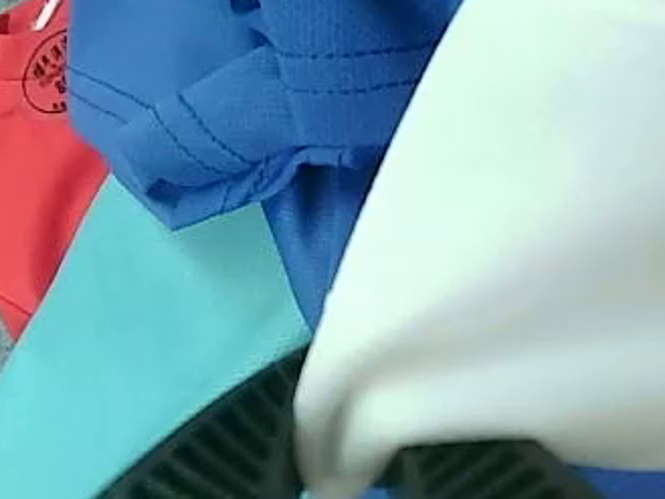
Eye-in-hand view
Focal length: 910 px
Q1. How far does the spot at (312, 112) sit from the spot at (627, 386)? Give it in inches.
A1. 3.0 inches

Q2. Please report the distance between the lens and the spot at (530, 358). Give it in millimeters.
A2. 110 millimeters

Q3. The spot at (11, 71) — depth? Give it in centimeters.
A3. 28.6 centimeters

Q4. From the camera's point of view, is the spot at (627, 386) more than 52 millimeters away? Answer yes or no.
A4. yes

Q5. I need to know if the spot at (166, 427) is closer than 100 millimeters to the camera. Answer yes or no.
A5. no

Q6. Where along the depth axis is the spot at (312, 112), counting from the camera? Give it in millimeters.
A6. 161 millimeters

